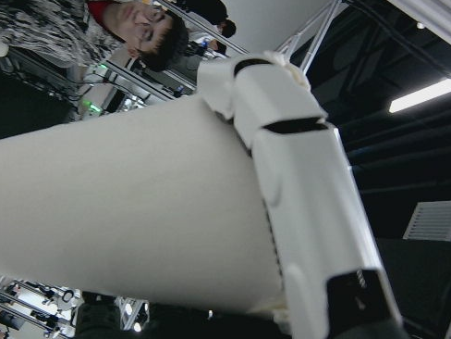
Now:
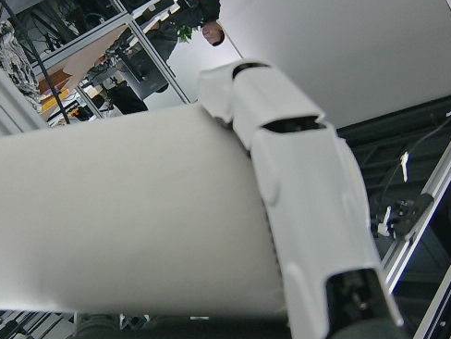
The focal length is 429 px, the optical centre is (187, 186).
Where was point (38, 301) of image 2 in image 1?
moved
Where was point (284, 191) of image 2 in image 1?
moved
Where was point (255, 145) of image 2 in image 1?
moved
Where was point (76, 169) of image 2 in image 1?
moved
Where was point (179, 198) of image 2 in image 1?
moved
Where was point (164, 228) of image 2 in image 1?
moved
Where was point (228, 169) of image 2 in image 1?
moved
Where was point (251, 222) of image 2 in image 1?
moved
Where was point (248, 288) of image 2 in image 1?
moved
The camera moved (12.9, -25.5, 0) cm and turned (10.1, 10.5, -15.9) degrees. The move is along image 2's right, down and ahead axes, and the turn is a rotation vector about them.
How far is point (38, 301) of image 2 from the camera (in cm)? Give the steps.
Same point in image 1: it moved, so can't triangulate
Depth: about 13.3 cm
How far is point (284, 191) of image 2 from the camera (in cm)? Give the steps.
Same point in image 1: it moved, so can't triangulate
Depth: about 9.4 cm
